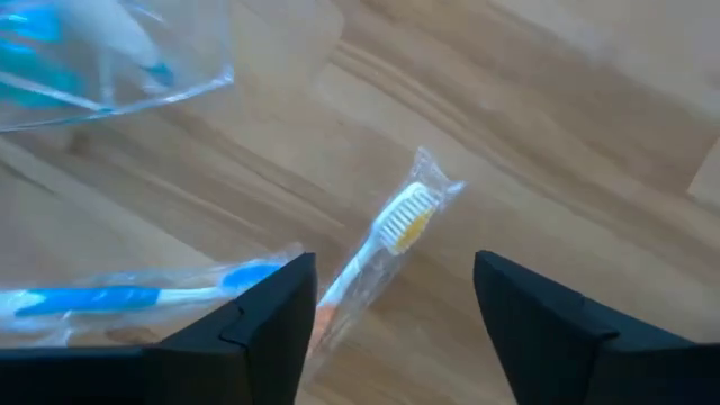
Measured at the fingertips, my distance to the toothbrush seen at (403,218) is 2 inches.
